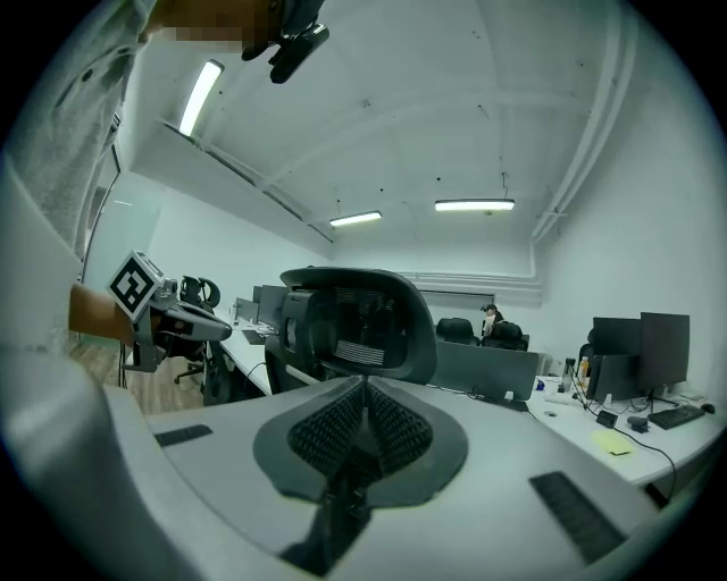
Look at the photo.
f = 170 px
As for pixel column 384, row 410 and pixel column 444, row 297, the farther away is pixel column 444, row 297.
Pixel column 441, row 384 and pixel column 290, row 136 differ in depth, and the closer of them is pixel column 441, row 384.
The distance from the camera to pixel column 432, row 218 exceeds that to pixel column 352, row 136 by 1.70 m.
